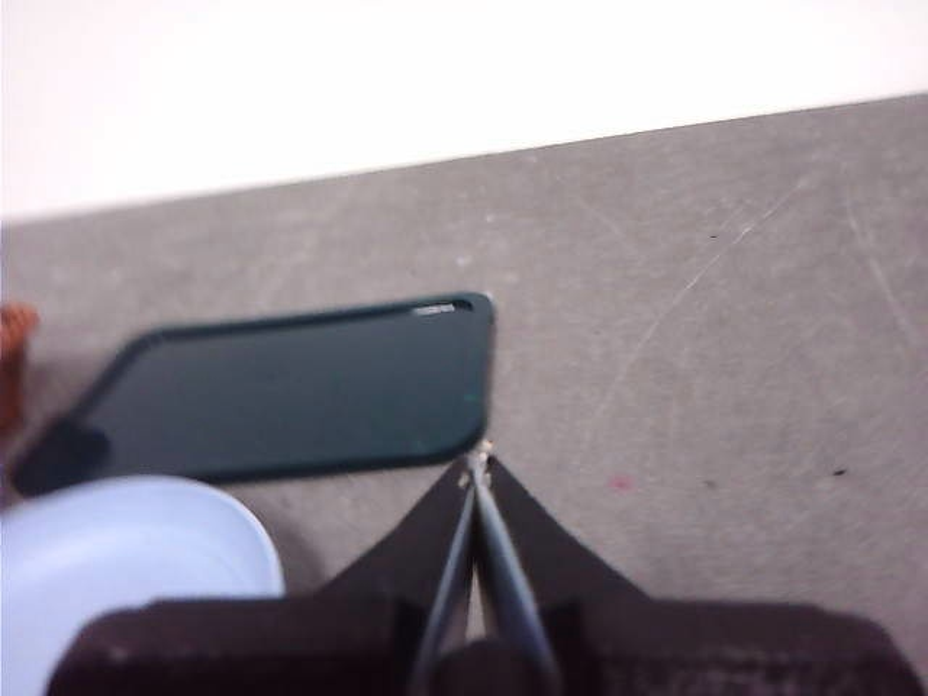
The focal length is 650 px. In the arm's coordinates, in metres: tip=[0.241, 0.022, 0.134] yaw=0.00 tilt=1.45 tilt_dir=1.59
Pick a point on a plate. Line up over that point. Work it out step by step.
Plate: at (92, 550)
Going straight down, the gripper lands: below the picture
Offset right in the picture ≈ -0.202 m
Offset up in the picture ≈ 0.133 m
Picture right, in the arm's axes = (cos(yaw), sin(yaw)) = (cos(0.00), sin(0.00)) = (1.000, 0.000)
Picture up, in the arm's axes = (-sin(yaw), cos(yaw)) = (0.000, 1.000)
Move = offset right × picture right + offset up × picture up = -0.202 × (1.000, 0.000) + 0.133 × (0.000, 1.000) = (-0.202, 0.133) m
Target = tip + move = (0.241, 0.022) + (-0.202, 0.133) = (0.039, 0.155) m
Distance to move = √((-0.202)² + 0.133²) = 0.242 m
Lined up before the move (within 0.02 m)? 0.242 ≥ 0.02, so no
